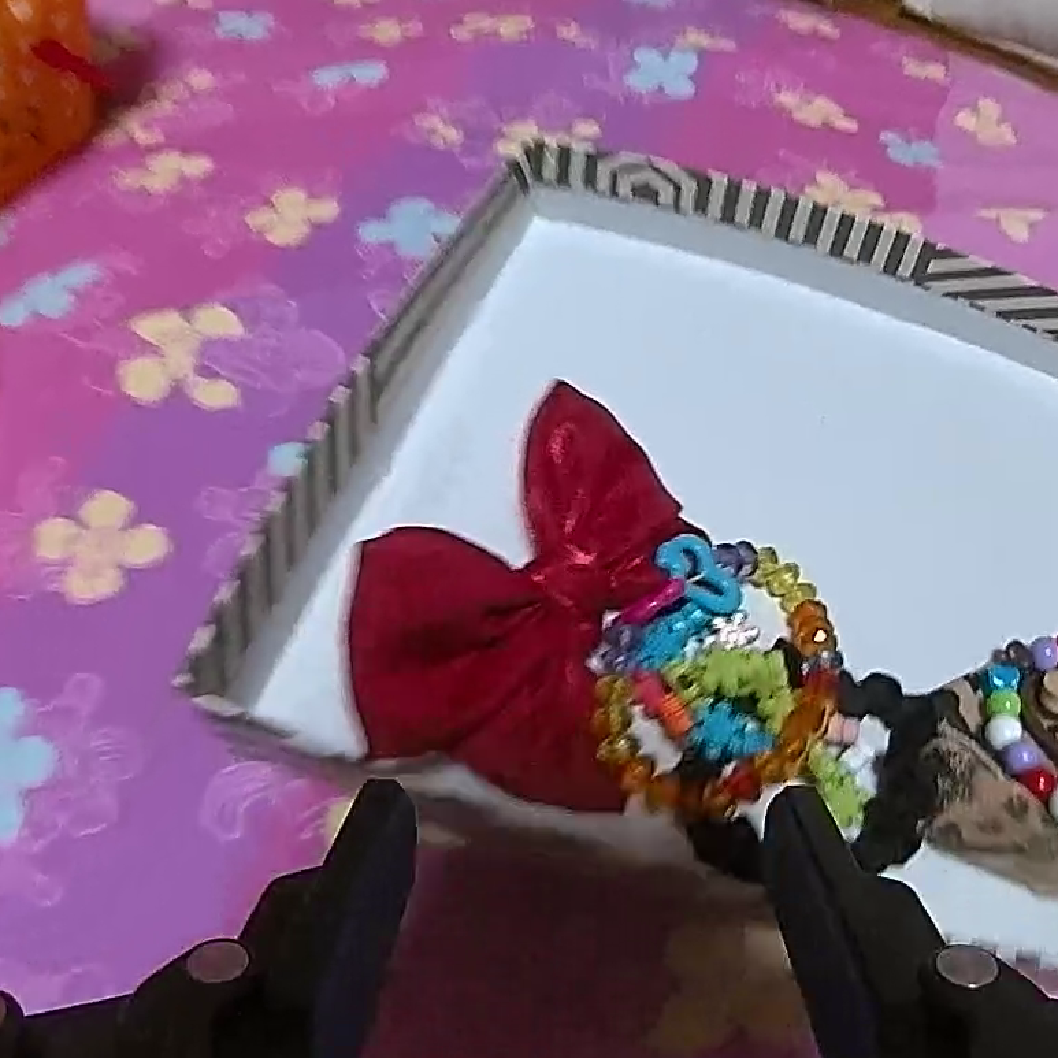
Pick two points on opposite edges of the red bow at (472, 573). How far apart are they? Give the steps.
True size ≈ 5.9 cm
Edge pixels: (362, 547), (617, 609)
Size in pixels = √((617 - 362)² + (609 - 547)²) = 262 px
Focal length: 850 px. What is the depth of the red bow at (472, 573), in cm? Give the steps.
Depth = focal length × true size / size in pixels = 850 × 5.9 / 262 = 19.1 cm
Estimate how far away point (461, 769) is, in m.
0.17
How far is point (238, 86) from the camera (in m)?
0.35
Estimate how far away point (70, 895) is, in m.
0.17
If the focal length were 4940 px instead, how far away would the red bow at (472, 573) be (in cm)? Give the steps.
Depth = focal length × true size / size in pixels = 4940 × 5.9 / 262 = 111.2 cm
